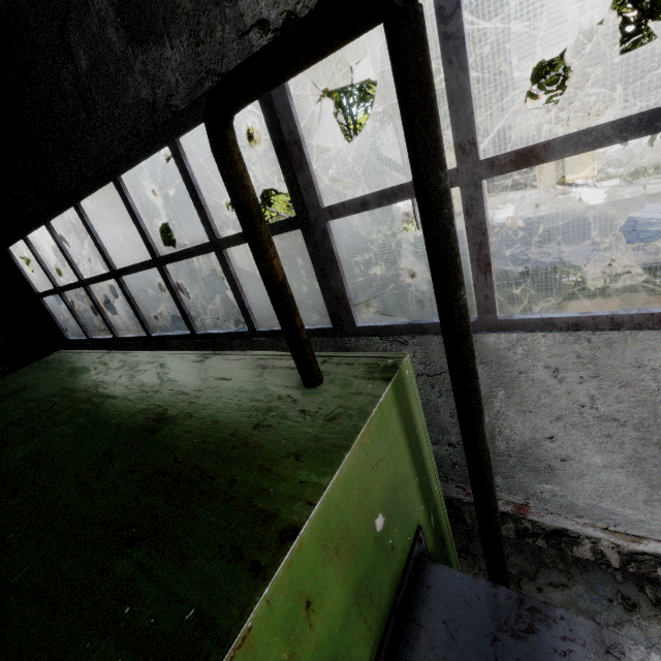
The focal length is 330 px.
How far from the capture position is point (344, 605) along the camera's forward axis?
136 cm

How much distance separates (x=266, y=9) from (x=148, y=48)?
4.51 feet

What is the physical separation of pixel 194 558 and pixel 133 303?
530cm

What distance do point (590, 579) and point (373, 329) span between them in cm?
317

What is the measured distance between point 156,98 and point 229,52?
105 cm

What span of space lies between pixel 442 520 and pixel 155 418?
2.20 metres

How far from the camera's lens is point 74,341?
775cm

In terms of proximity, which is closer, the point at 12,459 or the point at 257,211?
the point at 257,211

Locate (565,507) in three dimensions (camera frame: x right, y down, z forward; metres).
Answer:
(2.24, 1.69, 3.15)

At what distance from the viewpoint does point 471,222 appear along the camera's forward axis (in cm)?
241

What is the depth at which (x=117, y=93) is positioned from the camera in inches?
135

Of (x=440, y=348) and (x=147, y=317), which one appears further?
(x=147, y=317)

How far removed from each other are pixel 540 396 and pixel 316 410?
2.06m

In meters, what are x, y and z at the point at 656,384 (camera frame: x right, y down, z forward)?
(2.26, 0.38, 2.29)

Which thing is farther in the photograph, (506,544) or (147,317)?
(147,317)

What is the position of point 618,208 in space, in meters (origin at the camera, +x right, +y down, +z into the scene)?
(11.78, -5.01, 13.54)

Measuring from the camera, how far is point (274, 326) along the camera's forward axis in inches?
164

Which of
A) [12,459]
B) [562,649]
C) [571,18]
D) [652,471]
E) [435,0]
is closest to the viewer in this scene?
[562,649]

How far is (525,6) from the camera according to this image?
456 centimetres

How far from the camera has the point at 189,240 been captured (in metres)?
19.0

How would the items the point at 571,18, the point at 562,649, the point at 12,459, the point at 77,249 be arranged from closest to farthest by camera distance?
the point at 562,649, the point at 12,459, the point at 571,18, the point at 77,249

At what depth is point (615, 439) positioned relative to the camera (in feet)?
8.57

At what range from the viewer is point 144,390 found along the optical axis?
2762mm
